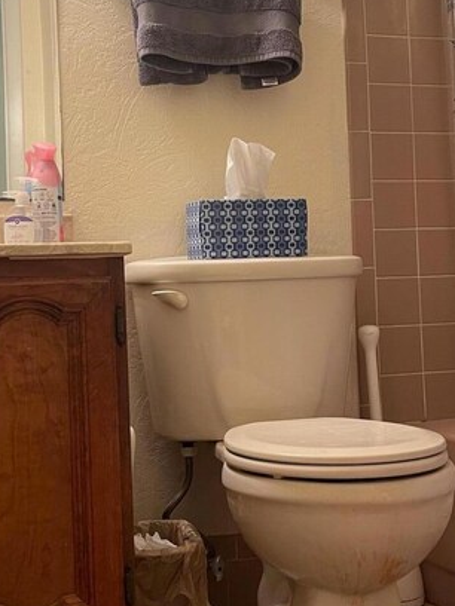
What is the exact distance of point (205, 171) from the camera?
2.13 m

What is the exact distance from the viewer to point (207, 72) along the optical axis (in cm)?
208

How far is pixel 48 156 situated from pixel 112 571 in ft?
2.75

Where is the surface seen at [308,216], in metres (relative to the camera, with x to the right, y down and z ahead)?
(0.18, -0.20, 2.19)

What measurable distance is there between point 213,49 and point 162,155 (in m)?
0.25

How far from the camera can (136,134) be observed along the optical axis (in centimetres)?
208

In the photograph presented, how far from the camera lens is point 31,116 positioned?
1.99 meters

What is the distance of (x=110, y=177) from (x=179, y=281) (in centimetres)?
35

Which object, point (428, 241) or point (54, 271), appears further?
point (428, 241)

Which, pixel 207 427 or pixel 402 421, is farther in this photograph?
pixel 402 421

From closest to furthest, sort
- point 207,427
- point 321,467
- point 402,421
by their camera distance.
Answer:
point 321,467
point 207,427
point 402,421

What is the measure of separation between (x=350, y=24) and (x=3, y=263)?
3.79 feet

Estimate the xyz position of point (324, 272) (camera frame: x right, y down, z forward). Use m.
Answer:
(0.19, -0.06, 1.89)

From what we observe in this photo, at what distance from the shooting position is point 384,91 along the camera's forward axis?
2.27m

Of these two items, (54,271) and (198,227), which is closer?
(54,271)

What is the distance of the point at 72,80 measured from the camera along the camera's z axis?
2030 mm

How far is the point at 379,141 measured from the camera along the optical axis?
227cm

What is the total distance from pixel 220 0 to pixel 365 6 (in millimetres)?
400

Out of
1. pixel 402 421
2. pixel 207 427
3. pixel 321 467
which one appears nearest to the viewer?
pixel 321 467

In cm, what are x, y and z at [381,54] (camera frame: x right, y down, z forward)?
(37, -59, 227)

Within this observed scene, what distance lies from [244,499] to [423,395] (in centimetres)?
83

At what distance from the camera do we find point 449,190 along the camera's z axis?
7.66ft

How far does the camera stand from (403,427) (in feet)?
5.59
